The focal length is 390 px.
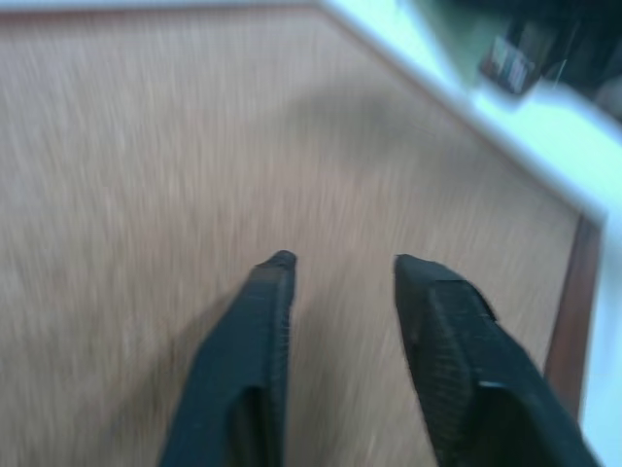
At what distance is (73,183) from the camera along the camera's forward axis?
12.0cm

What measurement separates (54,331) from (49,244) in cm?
2.4

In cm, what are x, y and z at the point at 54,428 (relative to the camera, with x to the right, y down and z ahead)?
(-5.8, 4.3, 8.5)

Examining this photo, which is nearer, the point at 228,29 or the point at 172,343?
the point at 172,343

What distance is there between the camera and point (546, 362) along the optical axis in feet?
0.528

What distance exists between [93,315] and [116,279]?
0.011m

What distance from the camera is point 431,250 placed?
0.172m

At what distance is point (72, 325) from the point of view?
10.0 cm

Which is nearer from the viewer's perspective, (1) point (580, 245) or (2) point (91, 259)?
(2) point (91, 259)

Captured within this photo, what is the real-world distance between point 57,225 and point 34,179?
0.066 ft

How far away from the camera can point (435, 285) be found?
7.8cm

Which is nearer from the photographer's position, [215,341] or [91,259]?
[215,341]

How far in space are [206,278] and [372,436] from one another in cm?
6.8

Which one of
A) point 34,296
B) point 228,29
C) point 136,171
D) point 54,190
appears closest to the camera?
point 34,296

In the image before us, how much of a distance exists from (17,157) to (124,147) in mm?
33

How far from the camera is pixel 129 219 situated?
0.410 ft

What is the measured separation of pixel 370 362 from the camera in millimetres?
115

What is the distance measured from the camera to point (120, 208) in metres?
0.126

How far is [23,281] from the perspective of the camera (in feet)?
0.310

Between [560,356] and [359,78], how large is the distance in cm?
19.5

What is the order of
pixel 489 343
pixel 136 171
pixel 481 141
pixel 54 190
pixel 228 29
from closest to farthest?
pixel 489 343, pixel 54 190, pixel 136 171, pixel 228 29, pixel 481 141

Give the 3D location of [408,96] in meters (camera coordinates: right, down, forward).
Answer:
(0.067, -0.096, 0.262)

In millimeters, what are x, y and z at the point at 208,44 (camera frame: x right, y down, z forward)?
(-57, -107, 211)
